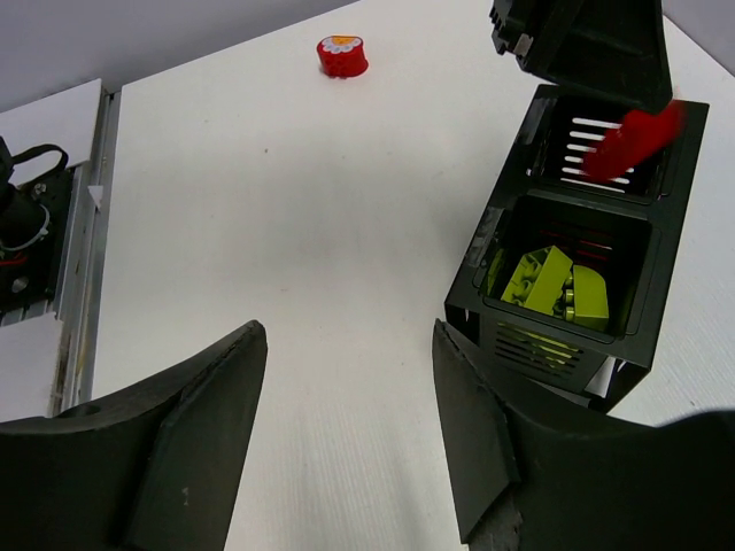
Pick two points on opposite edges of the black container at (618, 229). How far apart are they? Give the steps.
Real span ≈ 10.5 cm
Edges: (482, 218), (673, 261)
Span in pixels = √((673 − 482)² + (261 − 218)²) = 196 px
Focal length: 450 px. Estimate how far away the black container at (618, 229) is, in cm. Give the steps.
Depth = focal length × real span ÷ span in pixels = 450 × 10.5 ÷ 196 = 24.1 cm
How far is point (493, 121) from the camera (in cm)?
49.0
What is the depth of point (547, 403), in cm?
8.3
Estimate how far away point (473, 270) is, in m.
0.260
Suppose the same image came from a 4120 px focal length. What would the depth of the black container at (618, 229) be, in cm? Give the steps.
Depth = focal length × real span ÷ span in pixels = 4120 × 10.5 ÷ 196 = 220.7 cm
